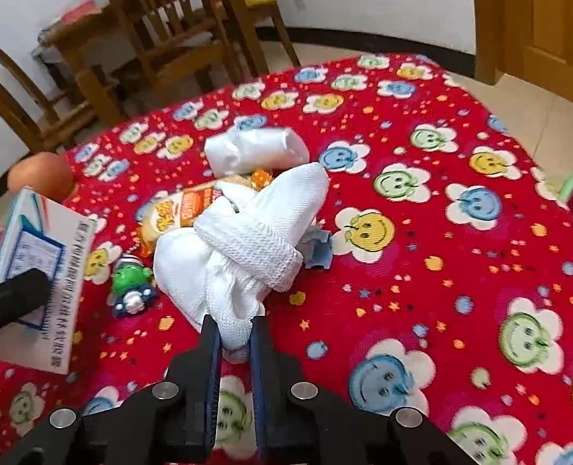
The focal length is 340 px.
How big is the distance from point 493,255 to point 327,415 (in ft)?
0.442

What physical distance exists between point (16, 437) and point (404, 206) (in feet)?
0.933

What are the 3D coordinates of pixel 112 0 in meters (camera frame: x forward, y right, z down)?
(0.757, -0.508, -0.738)

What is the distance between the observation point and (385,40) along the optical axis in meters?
1.550

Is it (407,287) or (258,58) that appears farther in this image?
(258,58)

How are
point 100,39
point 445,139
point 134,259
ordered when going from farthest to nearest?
point 100,39
point 445,139
point 134,259

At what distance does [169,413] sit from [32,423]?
0.162 m

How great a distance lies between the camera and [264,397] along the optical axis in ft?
0.255

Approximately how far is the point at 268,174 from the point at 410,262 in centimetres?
10.7

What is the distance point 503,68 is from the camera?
128.7 centimetres

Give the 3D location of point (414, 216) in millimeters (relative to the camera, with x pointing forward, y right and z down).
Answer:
(184, 74, -9)

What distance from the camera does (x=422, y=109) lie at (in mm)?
257

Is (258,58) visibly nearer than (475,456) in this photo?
No

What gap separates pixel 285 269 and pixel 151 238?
113 millimetres

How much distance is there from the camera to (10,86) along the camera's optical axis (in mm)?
1395

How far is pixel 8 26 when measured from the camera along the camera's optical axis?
126.1cm

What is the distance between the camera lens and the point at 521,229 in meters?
0.159

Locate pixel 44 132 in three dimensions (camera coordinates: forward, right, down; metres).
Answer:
(0.992, -0.902, -0.395)

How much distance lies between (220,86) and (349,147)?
1.797m

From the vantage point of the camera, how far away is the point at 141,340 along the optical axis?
168 mm

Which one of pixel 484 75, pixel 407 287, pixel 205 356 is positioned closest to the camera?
pixel 205 356

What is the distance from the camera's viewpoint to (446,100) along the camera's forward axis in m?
0.259

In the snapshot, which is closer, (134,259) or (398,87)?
(134,259)
